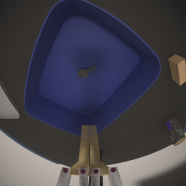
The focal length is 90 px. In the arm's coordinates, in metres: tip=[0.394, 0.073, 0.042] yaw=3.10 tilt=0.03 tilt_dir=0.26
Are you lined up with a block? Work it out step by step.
Block: pixel (178, 69)
Going straight down, the gripper lands at: (90, 78)
Error right in the picture ≈ 0.208 m
Error up in the picture ≈ 0.059 m
Picture right, in the arm's axes = (cos(yaw), sin(yaw)) = (cos(3.10), sin(3.10)) = (-0.999, 0.042)
Picture up, in the arm's axes = (-sin(yaw), cos(yaw)) = (-0.042, -0.999)
Move = error right * picture right + error up * picture up = 0.208 * (-0.999, 0.042) + 0.059 * (-0.042, -0.999) = (-0.210, -0.050) m
New position = tip + move = (0.394, 0.073) + (-0.210, -0.050) = (0.184, 0.023) m
Distance to move = sqrt((-0.210)^2 + (-0.050)^2) = 0.216 m
Lined up (within 0.02 m)? 0.216 >= 0.02, so no
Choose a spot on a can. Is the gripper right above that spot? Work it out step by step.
Can: pixel (175, 131)
Going straight down, the gripper lands at: (90, 78)
Error right in the picture ≈ 0.349 m
Error up in the picture ≈ -0.172 m
Picture right, in the arm's axes = (cos(yaw), sin(yaw)) = (cos(3.10), sin(3.10)) = (-0.999, 0.042)
Picture up, in the arm's axes = (-sin(yaw), cos(yaw)) = (-0.042, -0.999)
Move = error right * picture right + error up * picture up = 0.349 * (-0.999, 0.042) + (-0.172) * (-0.042, -0.999) = (-0.341, 0.186) m
New position = tip + move = (0.394, 0.073) + (-0.341, 0.186) = (0.053, 0.259) m
Distance to move = sqrt((-0.341)^2 + 0.186^2) = 0.388 m
Lined up (within 0.02 m)? 0.388 >= 0.02, so no
